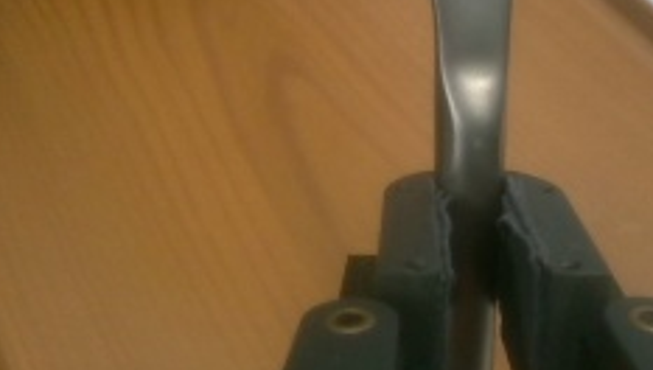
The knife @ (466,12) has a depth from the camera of 0.08 m.
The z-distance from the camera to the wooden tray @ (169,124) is 0.25 m.
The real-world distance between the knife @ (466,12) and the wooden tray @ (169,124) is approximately 0.19 m.
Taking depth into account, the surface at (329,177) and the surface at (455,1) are 0.15 m apart.
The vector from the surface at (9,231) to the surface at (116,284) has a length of 0.05 m.
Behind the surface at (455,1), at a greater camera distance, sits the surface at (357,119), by 0.15 m.
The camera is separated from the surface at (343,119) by 0.23 m.
